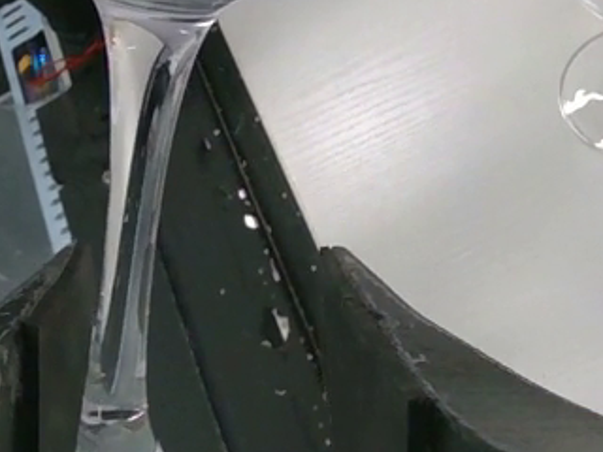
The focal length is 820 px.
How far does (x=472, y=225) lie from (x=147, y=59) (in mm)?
351

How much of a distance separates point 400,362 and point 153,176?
0.141 feet

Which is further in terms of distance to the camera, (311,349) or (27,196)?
(27,196)

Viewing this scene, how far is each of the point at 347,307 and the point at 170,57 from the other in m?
0.04

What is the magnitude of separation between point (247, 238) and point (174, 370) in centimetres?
8.4

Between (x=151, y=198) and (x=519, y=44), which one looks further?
(x=519, y=44)

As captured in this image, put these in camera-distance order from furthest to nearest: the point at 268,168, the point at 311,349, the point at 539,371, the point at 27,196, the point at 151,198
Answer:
1. the point at 27,196
2. the point at 268,168
3. the point at 311,349
4. the point at 539,371
5. the point at 151,198

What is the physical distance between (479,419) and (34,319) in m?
0.06

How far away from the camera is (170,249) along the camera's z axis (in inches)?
18.89

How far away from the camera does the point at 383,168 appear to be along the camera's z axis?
1.498 feet

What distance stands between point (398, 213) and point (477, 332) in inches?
2.92

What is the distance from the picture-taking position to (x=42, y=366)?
0.330 ft

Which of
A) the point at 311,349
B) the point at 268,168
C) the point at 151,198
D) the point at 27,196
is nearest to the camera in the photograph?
the point at 151,198

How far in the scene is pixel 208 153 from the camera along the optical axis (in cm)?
49.0

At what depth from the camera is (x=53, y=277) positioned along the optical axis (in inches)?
4.70

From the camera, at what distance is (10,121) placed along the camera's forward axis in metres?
0.54

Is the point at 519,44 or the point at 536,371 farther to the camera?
the point at 519,44

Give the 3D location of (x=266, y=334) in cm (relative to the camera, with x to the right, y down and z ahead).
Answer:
(-2.0, 5.8, 44.9)

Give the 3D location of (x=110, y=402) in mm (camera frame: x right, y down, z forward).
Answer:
(-32, 29, 136)

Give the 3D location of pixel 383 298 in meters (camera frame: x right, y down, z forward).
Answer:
(0.011, 0.010, 0.117)

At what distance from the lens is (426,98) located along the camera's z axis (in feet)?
1.50

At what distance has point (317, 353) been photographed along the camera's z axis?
1.437 ft

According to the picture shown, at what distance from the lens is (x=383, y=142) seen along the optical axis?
1.510 feet
